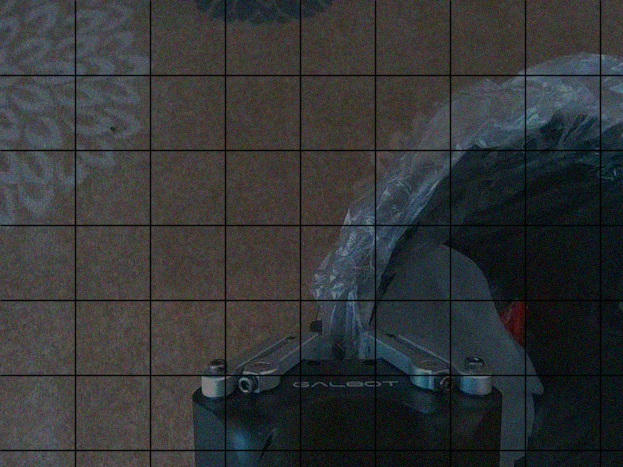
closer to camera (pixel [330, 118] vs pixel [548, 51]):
pixel [330, 118]
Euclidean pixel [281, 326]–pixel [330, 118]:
0.30m
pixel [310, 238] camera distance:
0.51m
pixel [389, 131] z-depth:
0.57m
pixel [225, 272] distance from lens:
0.48m
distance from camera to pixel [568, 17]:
0.68m
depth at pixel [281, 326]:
0.47m
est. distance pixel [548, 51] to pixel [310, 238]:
0.54m
